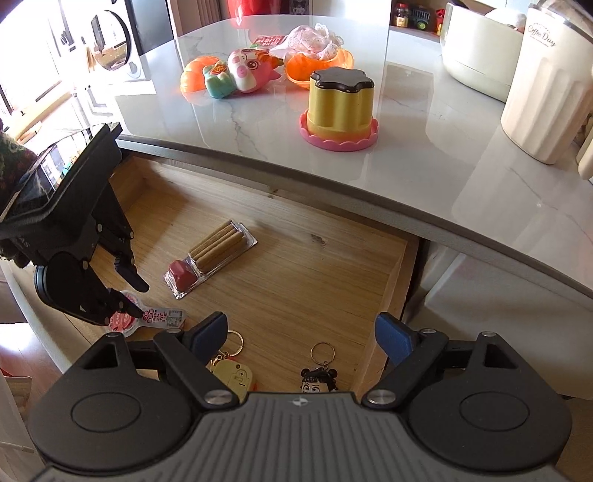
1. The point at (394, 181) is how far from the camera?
15.7 centimeters
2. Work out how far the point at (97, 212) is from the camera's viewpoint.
21.0 centimeters
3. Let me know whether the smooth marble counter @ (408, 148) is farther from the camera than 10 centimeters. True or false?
True
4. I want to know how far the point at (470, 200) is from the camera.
14.9 centimeters
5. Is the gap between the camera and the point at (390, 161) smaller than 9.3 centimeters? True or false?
False
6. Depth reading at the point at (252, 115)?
20.4 centimeters
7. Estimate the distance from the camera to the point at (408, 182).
15.7 centimeters
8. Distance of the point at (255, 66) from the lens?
20.3 centimeters
